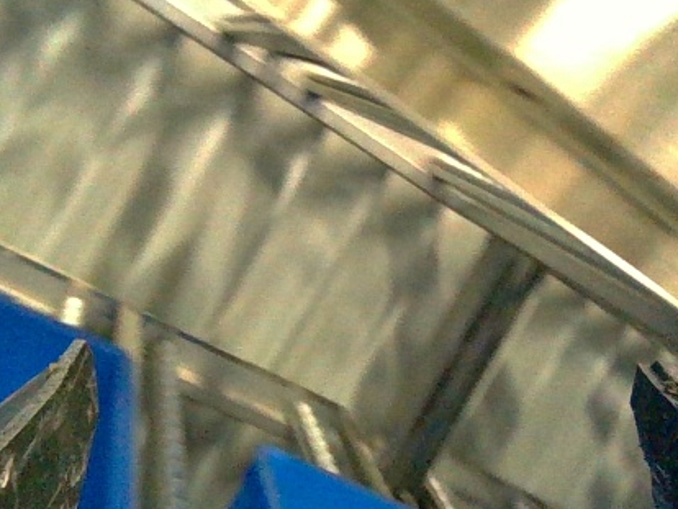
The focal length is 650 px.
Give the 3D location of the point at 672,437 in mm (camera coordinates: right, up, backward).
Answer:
(45, -25, -91)

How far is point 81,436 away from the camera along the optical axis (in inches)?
3.64

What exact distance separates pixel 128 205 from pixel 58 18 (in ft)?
0.954

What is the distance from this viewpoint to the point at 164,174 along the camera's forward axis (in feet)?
3.261

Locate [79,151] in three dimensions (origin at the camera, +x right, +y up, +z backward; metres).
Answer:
(-0.394, 0.157, -0.966)

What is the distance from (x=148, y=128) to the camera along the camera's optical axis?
3.227 feet

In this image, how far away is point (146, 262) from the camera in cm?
100.7

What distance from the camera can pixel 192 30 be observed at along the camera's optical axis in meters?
0.931

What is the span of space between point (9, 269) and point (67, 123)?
0.765ft

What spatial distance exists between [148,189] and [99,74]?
0.186m

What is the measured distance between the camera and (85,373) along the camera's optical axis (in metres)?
0.094

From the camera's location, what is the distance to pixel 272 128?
1.012m

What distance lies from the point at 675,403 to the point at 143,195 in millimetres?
978

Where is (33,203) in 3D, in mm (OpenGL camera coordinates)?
(-464, 77, -964)

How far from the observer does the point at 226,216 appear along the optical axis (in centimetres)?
101.8

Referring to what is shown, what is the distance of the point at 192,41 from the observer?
38.23 inches
